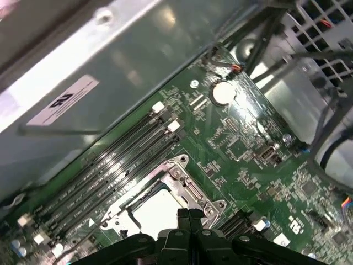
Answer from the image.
> The coin battery near (222, 93) width in meters?
0.023
> Estimate the camera's range to the coin battery near (222, 93). Use meters.
0.196
